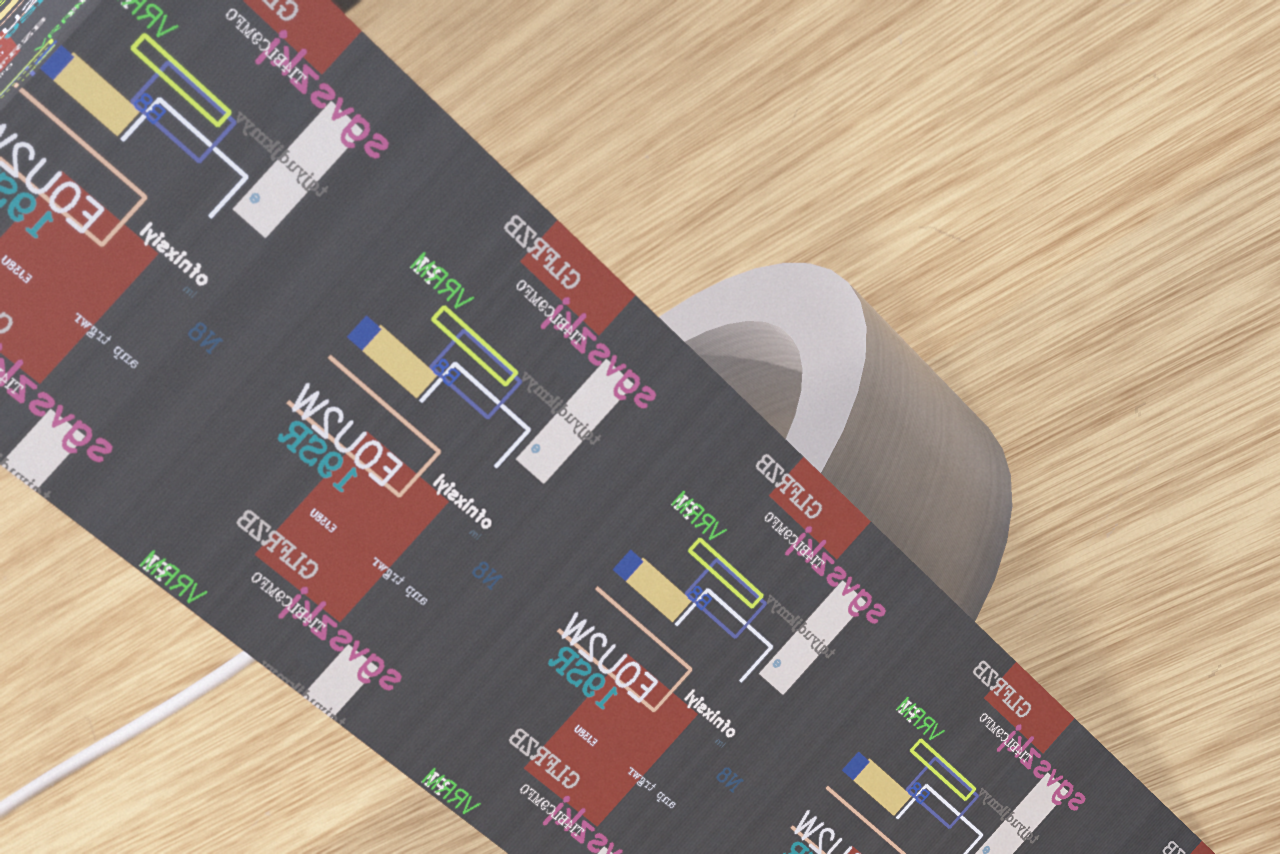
> What depth does the camera see the spot at 205,128 at, in centimeters?
Around 26.7 cm.
> How far from the camera would you say the spot at 120,178 is, in centimeters?
Around 26.5 cm.
> Say which is nearer to the lens: the spot at 819,464 or the spot at 173,291.
The spot at 173,291.
> Which one is more in the foreground, the spot at 975,608 or the spot at 502,187?
The spot at 502,187.
> I'd like the distance from the camera to the spot at 541,836. In centimeters, please.
Around 31.0 cm.
